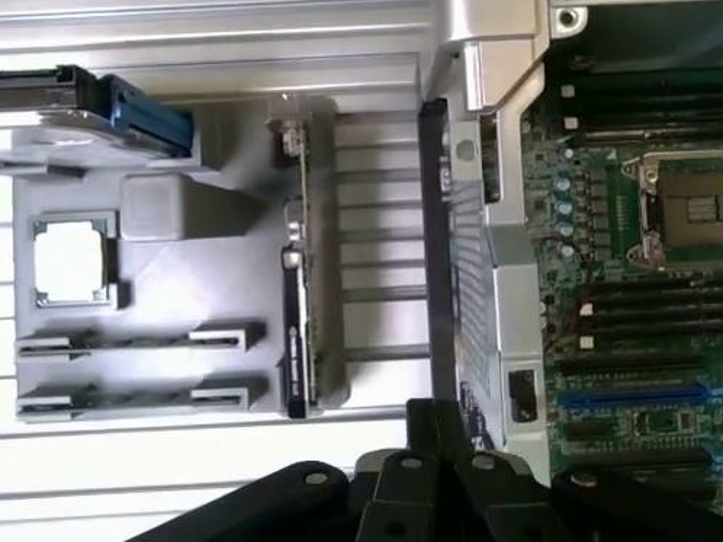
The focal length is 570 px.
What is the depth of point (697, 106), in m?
0.372
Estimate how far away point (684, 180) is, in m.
0.370
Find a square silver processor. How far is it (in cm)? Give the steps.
Position in the image: (74, 259)
Edges: (74, 214), (74, 305)
Size in the image = 305 − 214 = 91 px
True size ≈ 5.9 cm
Distance = focal length × true size / size in the image = 570 × 5.9 / 91 = 37.0 cm
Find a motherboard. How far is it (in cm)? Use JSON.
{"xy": [690, 192], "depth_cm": 37.0}
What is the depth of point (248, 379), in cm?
37.2
